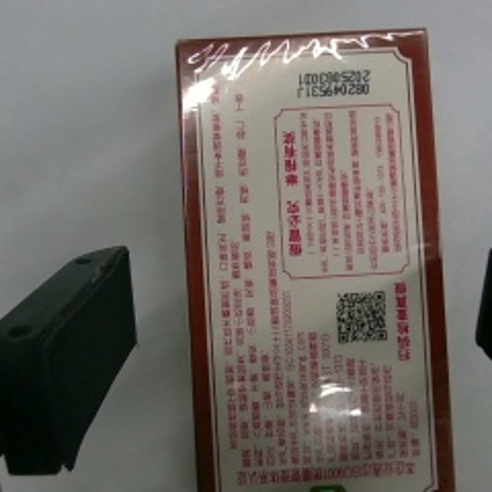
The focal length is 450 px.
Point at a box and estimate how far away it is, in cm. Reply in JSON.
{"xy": [316, 316], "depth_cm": 10.5}
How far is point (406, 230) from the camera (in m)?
0.106
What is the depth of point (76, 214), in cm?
13.2
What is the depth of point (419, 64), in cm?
10.5
